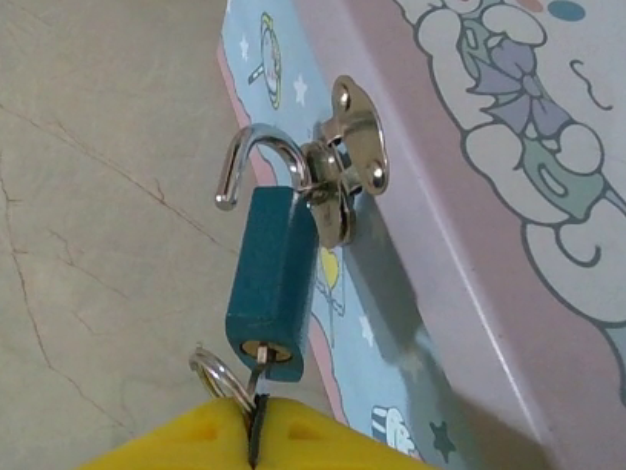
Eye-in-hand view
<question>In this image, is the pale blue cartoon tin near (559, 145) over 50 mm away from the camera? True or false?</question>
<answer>True</answer>
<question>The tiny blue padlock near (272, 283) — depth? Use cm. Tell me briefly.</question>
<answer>The tiny blue padlock near (272, 283) has a depth from the camera of 9.2 cm.</answer>
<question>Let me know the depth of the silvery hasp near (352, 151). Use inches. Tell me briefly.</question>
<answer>Along the camera's viewing axis, the silvery hasp near (352, 151) is 3.9 in out.</answer>
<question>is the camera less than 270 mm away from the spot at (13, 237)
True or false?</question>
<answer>True</answer>
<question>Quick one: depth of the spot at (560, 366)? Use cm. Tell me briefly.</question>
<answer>Seen from the camera, the spot at (560, 366) lies at a depth of 8.2 cm.</answer>
